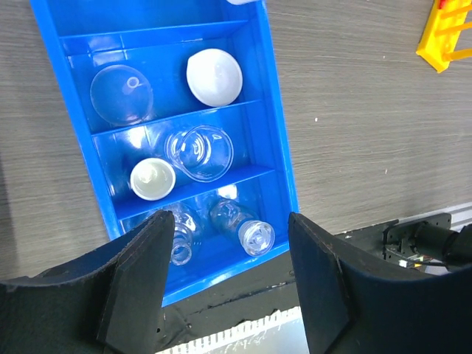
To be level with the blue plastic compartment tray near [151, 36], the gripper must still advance 8 inches.
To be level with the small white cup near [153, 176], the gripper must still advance 5 inches.
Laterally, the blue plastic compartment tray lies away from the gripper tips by 3 inches left.
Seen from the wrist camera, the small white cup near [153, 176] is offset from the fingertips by 3 inches left.
